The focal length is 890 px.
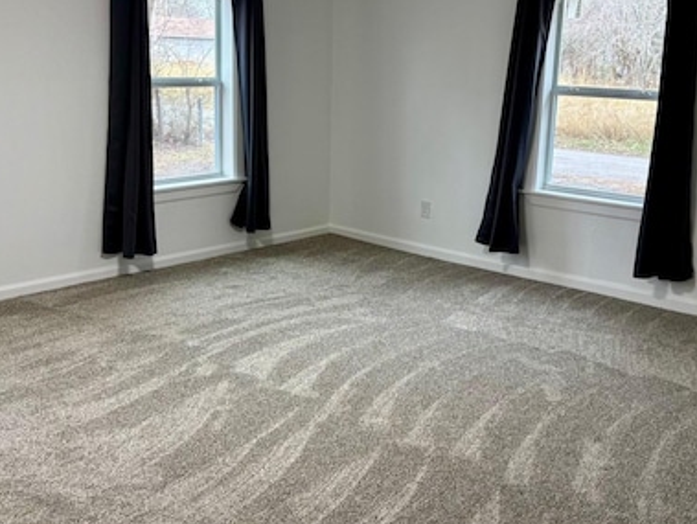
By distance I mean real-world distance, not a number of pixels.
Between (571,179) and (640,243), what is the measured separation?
75cm

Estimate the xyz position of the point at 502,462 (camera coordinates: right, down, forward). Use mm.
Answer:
(575, 744, 3329)

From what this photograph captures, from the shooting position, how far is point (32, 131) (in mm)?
5008

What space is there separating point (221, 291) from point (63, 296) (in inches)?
35.1

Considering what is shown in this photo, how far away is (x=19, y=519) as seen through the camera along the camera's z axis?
9.46 ft

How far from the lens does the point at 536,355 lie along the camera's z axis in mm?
4450

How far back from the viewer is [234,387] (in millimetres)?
3938

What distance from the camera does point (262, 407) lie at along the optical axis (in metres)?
3.74

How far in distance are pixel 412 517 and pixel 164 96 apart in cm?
368

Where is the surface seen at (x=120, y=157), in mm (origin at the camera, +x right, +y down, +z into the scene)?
(-1360, -628, 5351)

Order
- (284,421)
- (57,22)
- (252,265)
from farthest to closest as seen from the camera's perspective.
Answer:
(252,265) > (57,22) > (284,421)

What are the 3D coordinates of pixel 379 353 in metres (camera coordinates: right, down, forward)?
(0.15, 0.45, 4.40)

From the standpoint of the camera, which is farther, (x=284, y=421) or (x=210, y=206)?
(x=210, y=206)

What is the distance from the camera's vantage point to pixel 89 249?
17.8 feet

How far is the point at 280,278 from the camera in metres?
5.67

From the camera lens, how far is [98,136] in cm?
533

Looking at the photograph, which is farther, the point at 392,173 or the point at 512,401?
the point at 392,173

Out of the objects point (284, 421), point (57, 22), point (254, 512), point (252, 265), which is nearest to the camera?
point (254, 512)

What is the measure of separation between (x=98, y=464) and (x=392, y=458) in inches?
41.7

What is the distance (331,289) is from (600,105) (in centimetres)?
203

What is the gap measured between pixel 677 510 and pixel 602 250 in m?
2.72

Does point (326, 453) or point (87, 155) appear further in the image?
point (87, 155)

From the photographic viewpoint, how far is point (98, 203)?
213 inches
